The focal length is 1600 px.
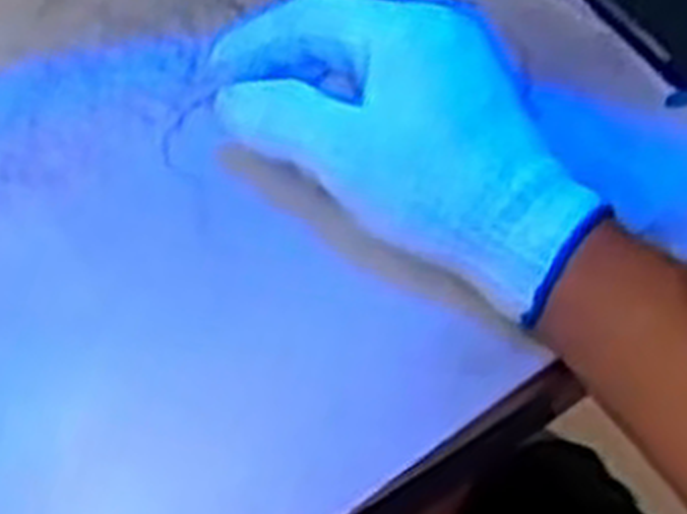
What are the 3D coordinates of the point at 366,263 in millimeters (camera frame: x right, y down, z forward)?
(9, 2, 644)

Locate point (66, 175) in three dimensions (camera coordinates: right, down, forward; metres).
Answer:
(-0.114, -0.033, 0.652)

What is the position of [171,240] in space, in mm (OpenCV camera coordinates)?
(-70, -7, 651)

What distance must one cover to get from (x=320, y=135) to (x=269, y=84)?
41 millimetres

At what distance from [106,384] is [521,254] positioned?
6.52 inches

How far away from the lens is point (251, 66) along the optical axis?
0.640m

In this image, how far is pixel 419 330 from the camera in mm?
637

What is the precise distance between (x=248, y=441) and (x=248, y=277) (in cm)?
7.4

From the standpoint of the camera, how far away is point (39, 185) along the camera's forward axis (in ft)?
2.125

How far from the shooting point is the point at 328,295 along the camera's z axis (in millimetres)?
643

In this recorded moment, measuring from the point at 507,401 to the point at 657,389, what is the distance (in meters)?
0.063

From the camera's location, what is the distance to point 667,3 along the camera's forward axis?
0.735m

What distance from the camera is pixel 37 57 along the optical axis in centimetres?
68.4

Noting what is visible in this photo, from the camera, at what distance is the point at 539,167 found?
0.610 meters

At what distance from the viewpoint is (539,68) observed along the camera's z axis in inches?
28.97

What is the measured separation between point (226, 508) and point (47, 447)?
0.235 feet

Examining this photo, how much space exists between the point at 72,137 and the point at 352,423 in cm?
17.3

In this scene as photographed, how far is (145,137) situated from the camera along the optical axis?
0.674 meters
